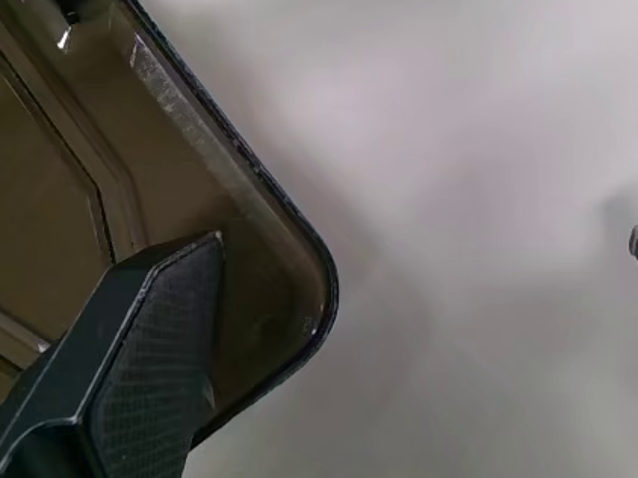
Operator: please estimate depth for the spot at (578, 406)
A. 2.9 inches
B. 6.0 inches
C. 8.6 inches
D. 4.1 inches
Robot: D.
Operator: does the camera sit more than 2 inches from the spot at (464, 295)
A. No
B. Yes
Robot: B.
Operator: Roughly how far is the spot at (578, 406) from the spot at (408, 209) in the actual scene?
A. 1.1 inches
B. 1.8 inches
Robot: B.
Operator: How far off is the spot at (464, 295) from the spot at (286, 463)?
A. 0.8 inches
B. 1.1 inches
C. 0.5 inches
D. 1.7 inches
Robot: D.
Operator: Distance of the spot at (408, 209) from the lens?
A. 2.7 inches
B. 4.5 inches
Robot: B.
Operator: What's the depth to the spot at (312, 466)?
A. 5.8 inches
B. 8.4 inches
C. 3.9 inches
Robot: C.
